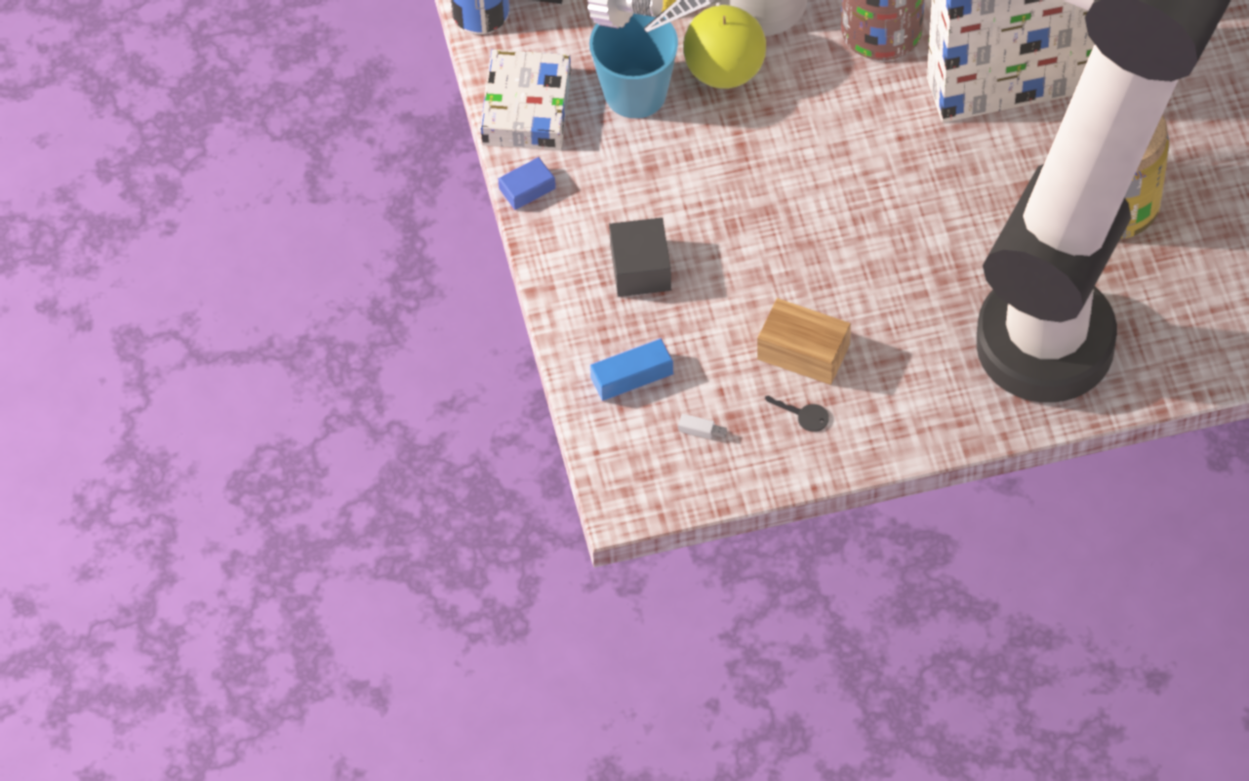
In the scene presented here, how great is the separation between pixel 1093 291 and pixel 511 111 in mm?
545

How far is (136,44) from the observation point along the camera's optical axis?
189.48 inches

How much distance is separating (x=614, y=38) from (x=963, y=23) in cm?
32.6

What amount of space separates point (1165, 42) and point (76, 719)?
1.704 meters

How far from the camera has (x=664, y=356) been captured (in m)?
3.585

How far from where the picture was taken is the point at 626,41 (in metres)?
3.744

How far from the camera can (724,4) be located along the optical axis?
378.0 cm

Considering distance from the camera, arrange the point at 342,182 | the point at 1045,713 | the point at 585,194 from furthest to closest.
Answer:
1. the point at 342,182
2. the point at 1045,713
3. the point at 585,194

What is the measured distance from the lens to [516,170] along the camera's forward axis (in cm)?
369.7

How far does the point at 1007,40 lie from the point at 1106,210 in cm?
33.6

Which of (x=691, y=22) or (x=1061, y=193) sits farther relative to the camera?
(x=691, y=22)

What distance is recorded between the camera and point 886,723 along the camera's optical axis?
4331 mm

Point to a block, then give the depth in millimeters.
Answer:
(803, 341), 3577 millimeters

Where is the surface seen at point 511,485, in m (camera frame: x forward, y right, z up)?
(4.492, -0.122, -0.103)

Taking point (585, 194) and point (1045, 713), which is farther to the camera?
point (1045, 713)

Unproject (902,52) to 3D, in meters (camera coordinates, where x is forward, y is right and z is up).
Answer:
(3.764, 0.251, 0.305)

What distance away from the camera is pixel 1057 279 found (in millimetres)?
3423

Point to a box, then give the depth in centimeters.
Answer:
[526,100], 372.6 centimeters

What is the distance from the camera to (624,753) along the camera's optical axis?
170.10 inches
